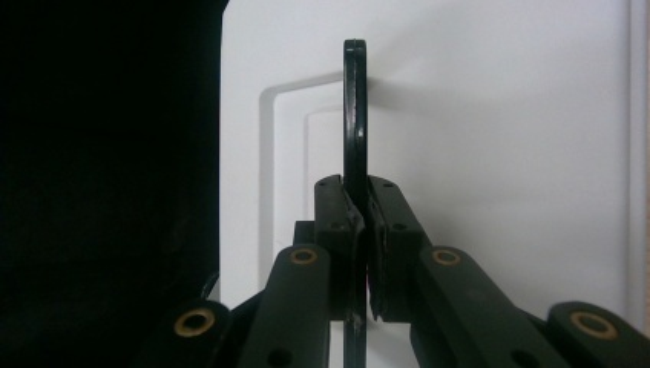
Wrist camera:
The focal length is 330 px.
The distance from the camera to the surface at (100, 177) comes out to 90.4 centimeters.
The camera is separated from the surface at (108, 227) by 93.1 centimeters.
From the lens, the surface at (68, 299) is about 88.1 centimeters away.
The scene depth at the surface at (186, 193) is 107.0 centimeters.
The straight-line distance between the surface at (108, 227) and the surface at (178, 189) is 21.8 centimeters.
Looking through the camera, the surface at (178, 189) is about 105.0 centimeters away.
